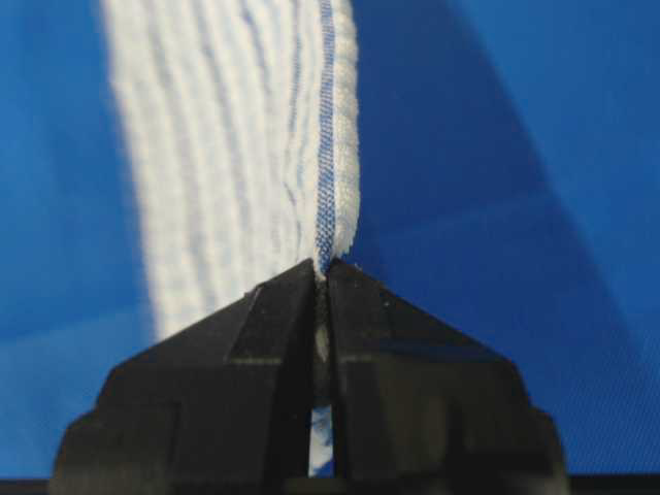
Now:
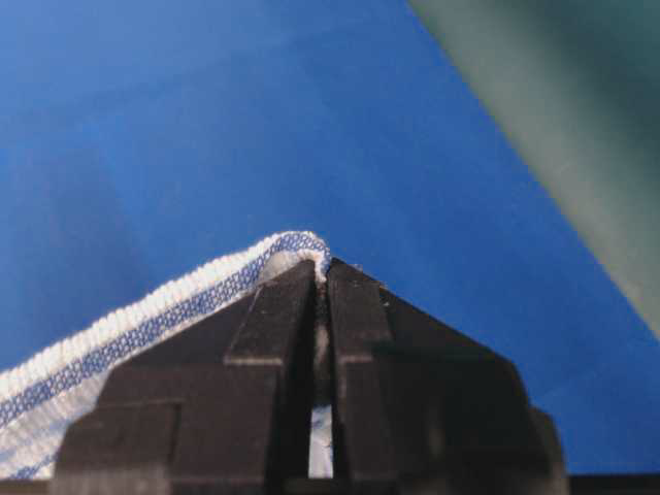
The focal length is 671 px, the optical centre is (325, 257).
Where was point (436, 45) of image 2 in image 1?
out of view
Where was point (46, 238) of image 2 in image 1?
out of view
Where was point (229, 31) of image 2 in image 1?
out of view
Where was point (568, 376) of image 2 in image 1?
out of view
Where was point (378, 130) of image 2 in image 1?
out of view
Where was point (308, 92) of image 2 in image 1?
out of view
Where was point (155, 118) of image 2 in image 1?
out of view
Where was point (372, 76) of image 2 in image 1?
out of view
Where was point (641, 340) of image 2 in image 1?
out of view
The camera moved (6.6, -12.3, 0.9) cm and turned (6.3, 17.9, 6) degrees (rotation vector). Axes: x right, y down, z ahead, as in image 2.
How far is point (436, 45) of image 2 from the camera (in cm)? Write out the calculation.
Same point in image 1: out of view, so can't triangulate
Estimated depth ≈ 43.7 cm
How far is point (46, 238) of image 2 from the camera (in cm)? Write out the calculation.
Same point in image 1: out of view, so can't triangulate
Estimated depth ≈ 34.9 cm
